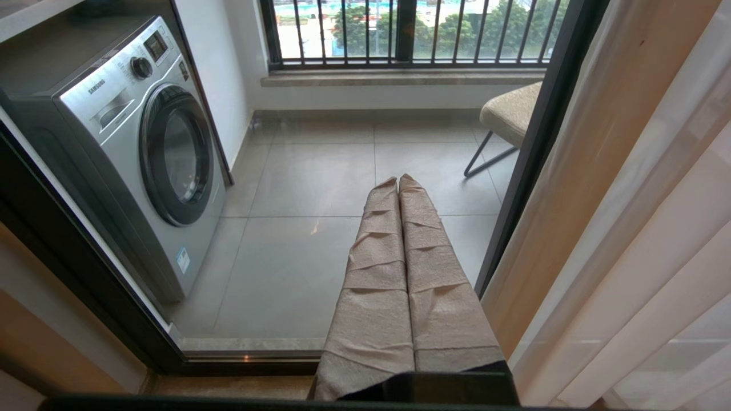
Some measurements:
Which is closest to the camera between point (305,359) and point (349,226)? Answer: Point (305,359)
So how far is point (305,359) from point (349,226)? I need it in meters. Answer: 0.51 m
